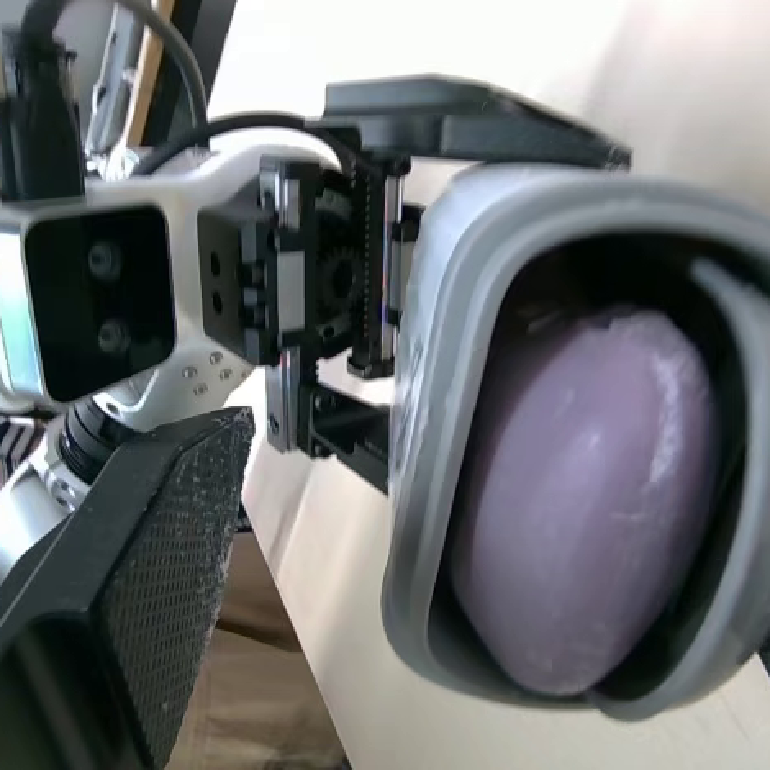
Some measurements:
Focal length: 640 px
Question: Does a 0.04 m opening suffice to grasp the purple soap bar across its width?
A) Yes
B) No
Answer: A)

Question: What would the purple soap bar measure tip to tip?
A) 0.014 m
B) 0.024 m
C) 0.008 m
D) 0.041 m
Answer: D)

Question: Estimate the camera's range to the purple soap bar.
A) 0.058 m
B) 0.032 m
C) 0.200 m
D) 0.108 m
Answer: A)

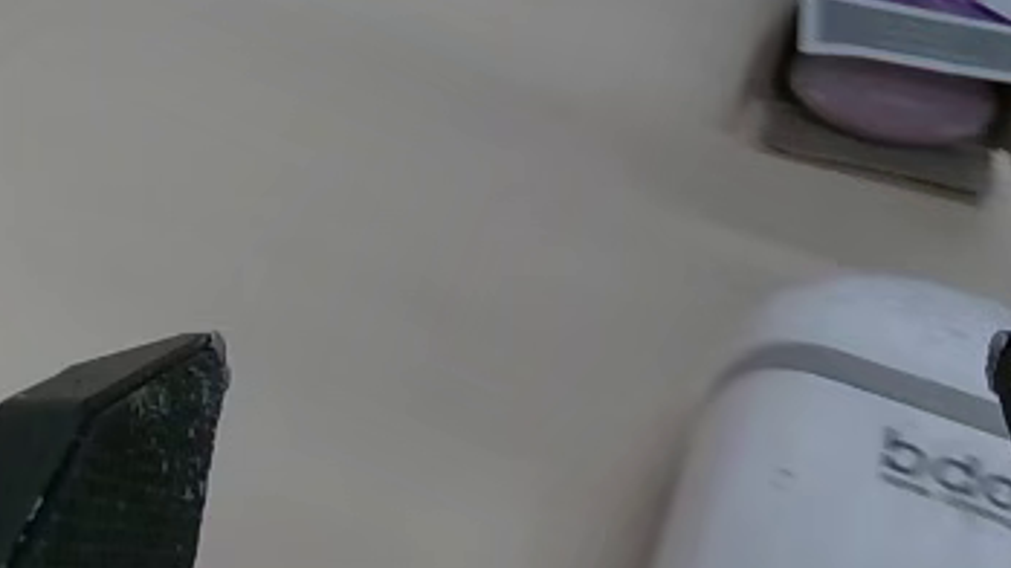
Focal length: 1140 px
Question: Does a 0.04 m opening suffice to grasp the soap across its width?
A) No
B) Yes
Answer: B)

Question: What would the soap measure tip to tip?
A) 0.047 m
B) 0.022 m
Answer: A)

Question: Estimate the camera's range to the soap.
A) 0.125 m
B) 0.261 m
C) 1.143 m
D) 0.546 m
Answer: B)

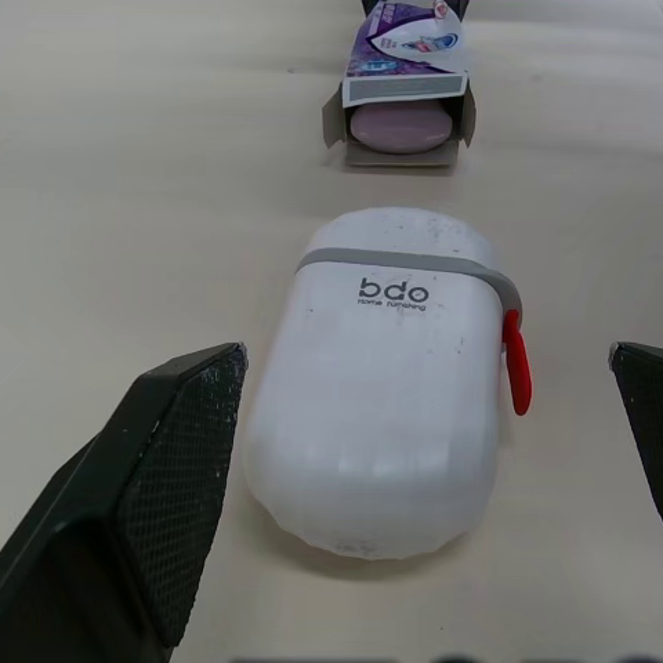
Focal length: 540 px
Question: Does a 0.01 m opening suffice to grasp the pale purple soap bar across its width?
A) Yes
B) No
Answer: B)

Question: What would the pale purple soap bar measure tip to tip?
A) 0.047 m
B) 0.031 m
Answer: A)

Question: Estimate the camera's range to the pale purple soap bar.
A) 0.138 m
B) 0.253 m
Answer: B)

